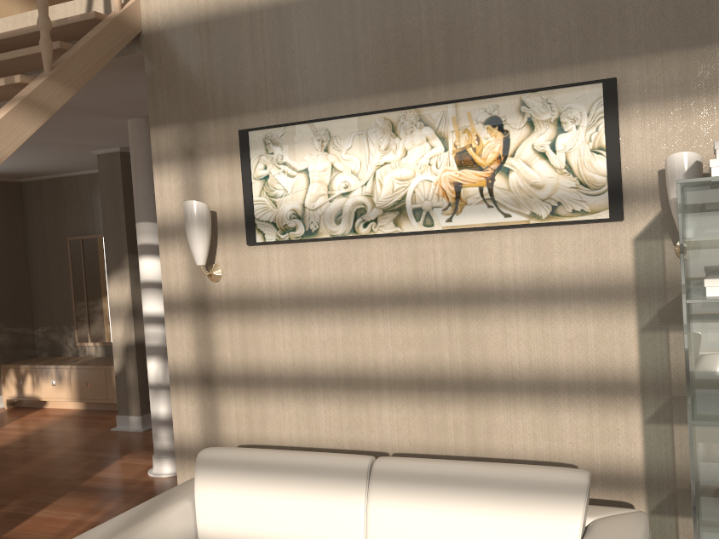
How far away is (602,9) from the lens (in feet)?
8.47

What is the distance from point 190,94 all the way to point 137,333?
361 cm

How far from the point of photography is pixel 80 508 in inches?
180

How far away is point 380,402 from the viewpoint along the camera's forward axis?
303 cm

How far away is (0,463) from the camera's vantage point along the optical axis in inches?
226

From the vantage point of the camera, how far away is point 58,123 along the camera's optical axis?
16.6 feet

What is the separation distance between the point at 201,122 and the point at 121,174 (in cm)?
336

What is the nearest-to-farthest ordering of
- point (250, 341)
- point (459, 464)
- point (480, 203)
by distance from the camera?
point (459, 464) < point (480, 203) < point (250, 341)

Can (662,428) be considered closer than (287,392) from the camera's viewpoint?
Yes

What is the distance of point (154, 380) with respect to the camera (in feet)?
16.8

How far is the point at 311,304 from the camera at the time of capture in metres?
3.13

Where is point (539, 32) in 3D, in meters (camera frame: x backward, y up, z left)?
(-2.68, 0.84, -0.64)

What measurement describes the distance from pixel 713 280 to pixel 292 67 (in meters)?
1.86

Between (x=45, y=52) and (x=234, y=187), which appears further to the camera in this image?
(x=234, y=187)

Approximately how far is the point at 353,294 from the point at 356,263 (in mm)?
125

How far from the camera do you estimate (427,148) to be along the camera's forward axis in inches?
113

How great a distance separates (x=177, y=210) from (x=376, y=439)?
1337 mm

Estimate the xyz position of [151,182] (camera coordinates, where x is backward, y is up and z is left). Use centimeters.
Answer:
(-507, 58, 139)

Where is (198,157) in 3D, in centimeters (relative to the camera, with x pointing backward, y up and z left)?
(-332, 49, 71)

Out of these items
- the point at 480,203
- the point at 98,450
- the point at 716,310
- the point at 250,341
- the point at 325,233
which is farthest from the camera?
the point at 98,450

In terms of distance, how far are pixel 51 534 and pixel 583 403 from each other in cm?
306

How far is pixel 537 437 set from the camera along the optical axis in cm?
277

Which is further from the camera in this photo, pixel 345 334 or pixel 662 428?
pixel 345 334
